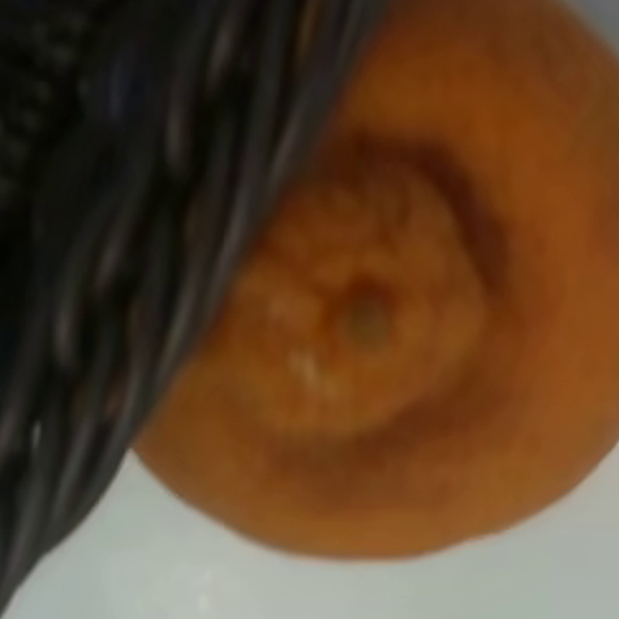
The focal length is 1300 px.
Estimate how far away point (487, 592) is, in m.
0.246
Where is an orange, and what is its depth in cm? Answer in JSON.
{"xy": [429, 271], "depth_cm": 18.5}
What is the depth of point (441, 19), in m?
0.194
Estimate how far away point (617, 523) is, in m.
0.240
